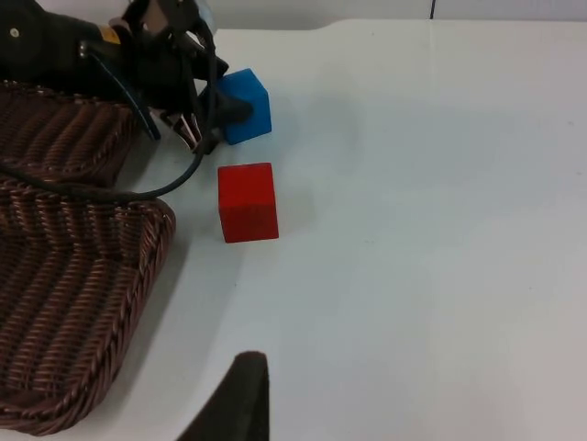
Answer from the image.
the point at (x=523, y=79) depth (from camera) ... 63.0 cm
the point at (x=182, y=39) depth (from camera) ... 45.9 cm
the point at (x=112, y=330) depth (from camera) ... 37.2 cm
